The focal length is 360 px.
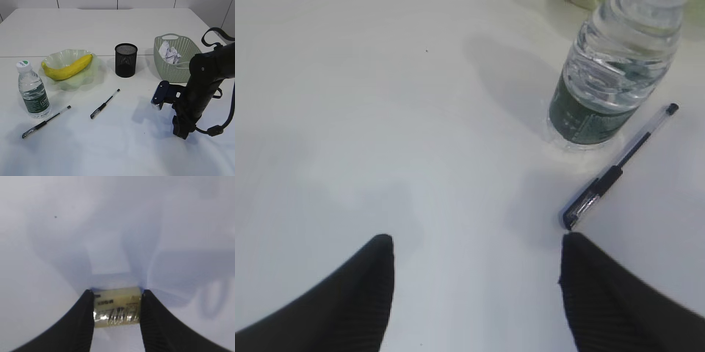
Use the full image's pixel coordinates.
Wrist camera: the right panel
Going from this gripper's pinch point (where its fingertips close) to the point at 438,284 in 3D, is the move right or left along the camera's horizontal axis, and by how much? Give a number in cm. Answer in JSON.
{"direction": "left", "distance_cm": 2.7}

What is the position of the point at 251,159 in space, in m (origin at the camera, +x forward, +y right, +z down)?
(0.323, -0.195, -0.003)

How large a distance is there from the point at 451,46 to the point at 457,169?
0.420 feet

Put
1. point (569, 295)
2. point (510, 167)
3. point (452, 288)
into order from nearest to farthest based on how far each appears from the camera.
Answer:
point (569, 295) → point (452, 288) → point (510, 167)

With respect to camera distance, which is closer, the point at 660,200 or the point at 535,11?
the point at 660,200

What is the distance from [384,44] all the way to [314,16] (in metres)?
0.08

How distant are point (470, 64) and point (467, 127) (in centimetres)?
6.7

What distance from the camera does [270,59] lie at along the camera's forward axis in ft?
1.17

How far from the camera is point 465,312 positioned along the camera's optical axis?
10.94 inches

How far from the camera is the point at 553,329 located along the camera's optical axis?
0.27m

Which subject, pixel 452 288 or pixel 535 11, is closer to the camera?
pixel 452 288

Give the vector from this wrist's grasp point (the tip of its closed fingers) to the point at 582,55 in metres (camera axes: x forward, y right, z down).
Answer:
(0.096, 0.064, -0.096)

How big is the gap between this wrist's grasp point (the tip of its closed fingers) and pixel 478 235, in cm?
17.8

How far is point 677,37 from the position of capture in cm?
19.3

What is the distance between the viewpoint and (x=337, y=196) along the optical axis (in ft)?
1.02

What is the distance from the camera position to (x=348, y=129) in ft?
1.08

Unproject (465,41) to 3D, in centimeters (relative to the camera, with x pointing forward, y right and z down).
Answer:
(35.8, -0.5, -12.1)

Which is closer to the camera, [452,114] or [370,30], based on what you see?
[452,114]

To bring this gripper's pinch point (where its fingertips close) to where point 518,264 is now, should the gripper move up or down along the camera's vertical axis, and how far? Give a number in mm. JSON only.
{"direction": "down", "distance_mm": 48}

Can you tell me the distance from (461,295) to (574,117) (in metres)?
0.16

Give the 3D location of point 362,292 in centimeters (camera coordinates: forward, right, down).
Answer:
(9.1, -2.7, 3.2)

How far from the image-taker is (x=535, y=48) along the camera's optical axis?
353 mm

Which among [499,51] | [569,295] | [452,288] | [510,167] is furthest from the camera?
[499,51]

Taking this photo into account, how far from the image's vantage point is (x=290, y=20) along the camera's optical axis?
0.37m

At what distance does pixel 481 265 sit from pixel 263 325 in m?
0.23

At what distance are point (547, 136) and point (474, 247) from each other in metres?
0.12

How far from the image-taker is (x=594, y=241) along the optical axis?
0.960 ft
